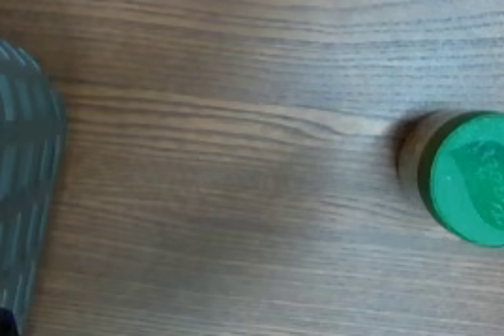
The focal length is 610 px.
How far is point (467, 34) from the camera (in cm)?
37.4
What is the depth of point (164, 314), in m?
0.372
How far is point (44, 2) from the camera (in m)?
0.360
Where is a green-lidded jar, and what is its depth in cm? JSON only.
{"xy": [480, 166], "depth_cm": 29.2}
